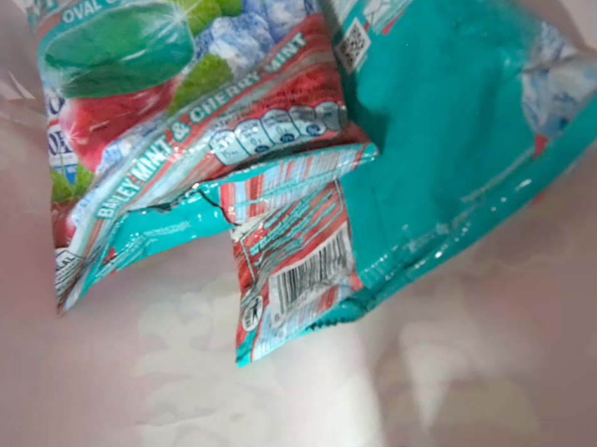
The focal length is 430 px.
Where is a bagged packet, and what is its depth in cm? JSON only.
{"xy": [198, 121], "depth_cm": 13.3}
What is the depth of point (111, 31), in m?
0.147
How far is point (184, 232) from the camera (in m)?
0.161
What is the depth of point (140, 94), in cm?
14.2
